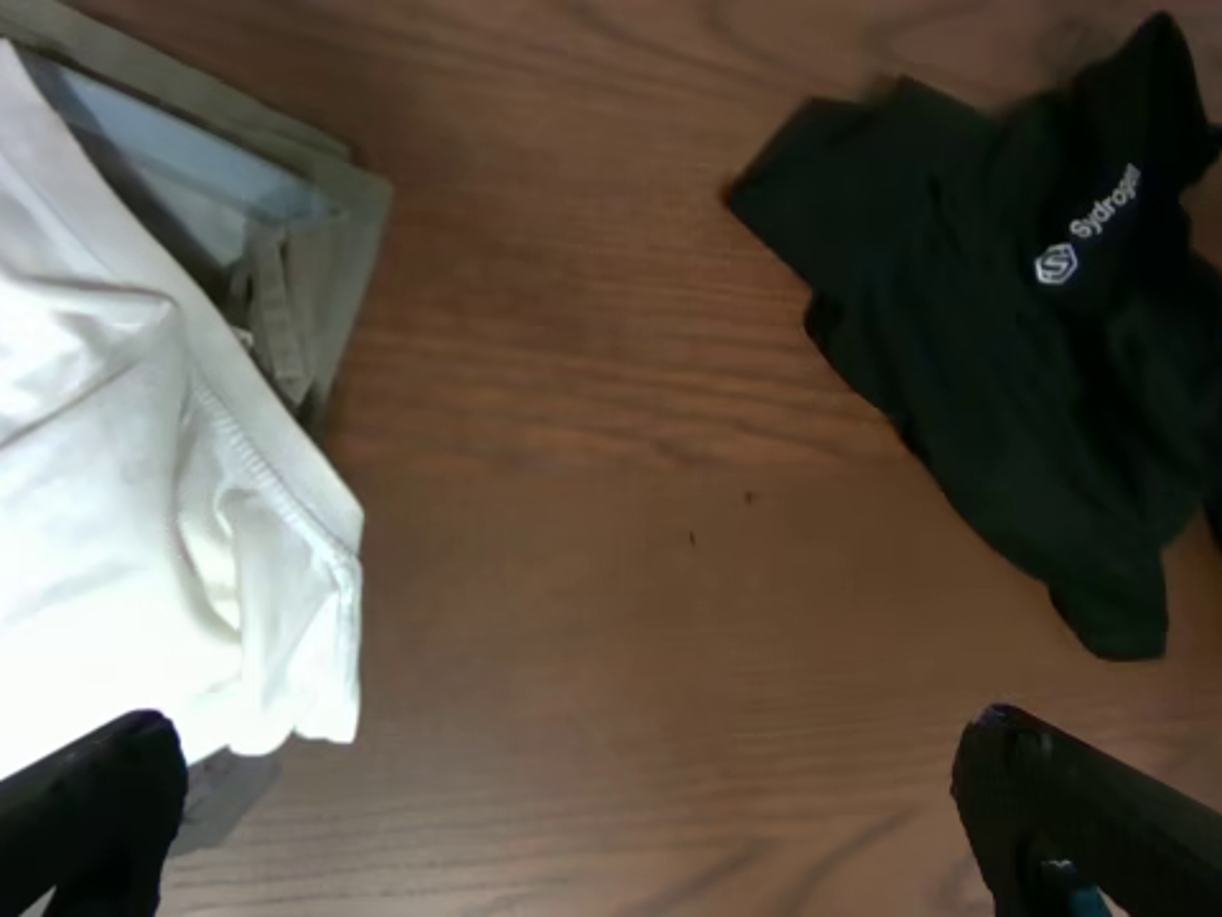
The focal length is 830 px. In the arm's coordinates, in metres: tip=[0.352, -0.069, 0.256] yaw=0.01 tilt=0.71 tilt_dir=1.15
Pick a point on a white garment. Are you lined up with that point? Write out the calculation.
White garment: at (54, 510)
Where the gripper would land if lowered vertically: (355, 646)
Offset right in the image ≈ -0.091 m
Offset up in the image ≈ 0.041 m
Image right, in the arm's axes = (cos(yaw), sin(yaw)) = (cos(0.01), sin(0.01)) = (1.000, 0.010)
Image up, in the arm's axes = (-sin(yaw), cos(yaw)) = (-0.010, 1.000)
Move = offset right · image right + offset up · image up = -0.091 · (1.000, 0.010) + 0.041 · (-0.010, 1.000) = (-0.091, 0.040) m
Goal = tip + move = (0.352, -0.069) + (-0.091, 0.040) = (0.261, -0.029) m
Distance to move = √((-0.091)² + 0.040²) = 0.099 m
Lined up (within 0.02 m)? 0.099 ≥ 0.02, so no
